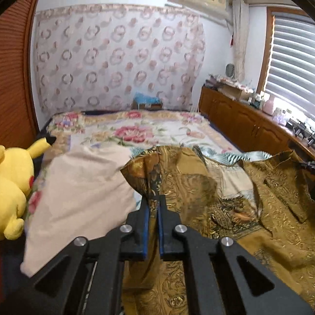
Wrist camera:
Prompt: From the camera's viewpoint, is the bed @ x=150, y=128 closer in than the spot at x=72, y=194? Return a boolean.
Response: False

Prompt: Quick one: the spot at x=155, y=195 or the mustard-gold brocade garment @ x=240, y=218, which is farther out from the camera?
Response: The mustard-gold brocade garment @ x=240, y=218

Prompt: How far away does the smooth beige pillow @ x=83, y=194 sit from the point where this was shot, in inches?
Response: 8.1 inches

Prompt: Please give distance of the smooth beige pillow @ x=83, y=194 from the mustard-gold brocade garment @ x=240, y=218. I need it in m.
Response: 0.276 metres

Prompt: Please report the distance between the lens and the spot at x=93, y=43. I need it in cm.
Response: 129.6 centimetres

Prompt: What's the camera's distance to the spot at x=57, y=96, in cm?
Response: 151.7 centimetres

